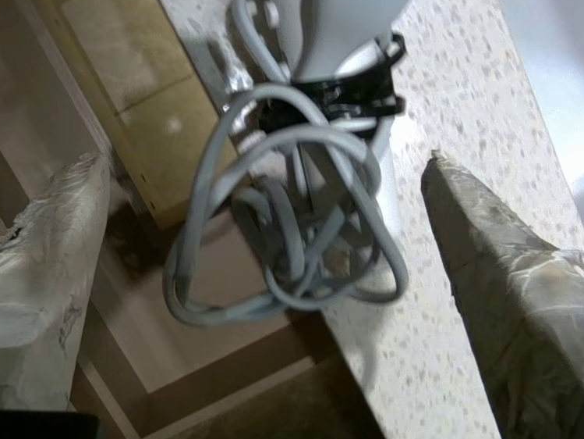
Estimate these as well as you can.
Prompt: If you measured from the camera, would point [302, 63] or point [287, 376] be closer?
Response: point [302, 63]

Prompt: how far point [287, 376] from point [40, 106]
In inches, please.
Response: 21.0 inches

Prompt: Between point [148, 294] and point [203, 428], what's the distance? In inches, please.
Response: 10.0 inches

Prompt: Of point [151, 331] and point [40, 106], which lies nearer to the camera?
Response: point [40, 106]

